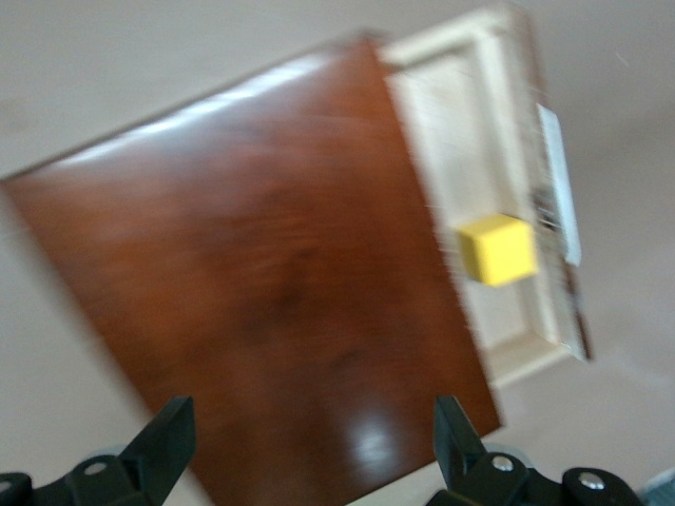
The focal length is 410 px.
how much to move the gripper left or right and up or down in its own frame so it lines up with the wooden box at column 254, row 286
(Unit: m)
It's 0.050 metres left and 0.031 metres up in the gripper's frame.
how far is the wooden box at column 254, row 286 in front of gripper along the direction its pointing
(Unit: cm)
12.4 centimetres ahead.
